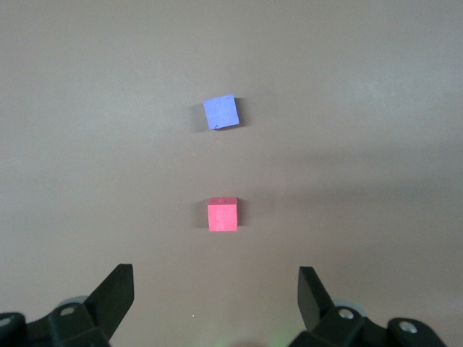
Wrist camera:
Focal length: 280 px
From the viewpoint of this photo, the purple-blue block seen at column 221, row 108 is 55.4 centimetres away.
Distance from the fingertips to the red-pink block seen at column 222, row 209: 42.6 centimetres.
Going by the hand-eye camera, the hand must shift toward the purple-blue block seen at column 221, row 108 up.
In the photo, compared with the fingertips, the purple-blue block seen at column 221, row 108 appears higher.
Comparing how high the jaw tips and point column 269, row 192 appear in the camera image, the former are lower.
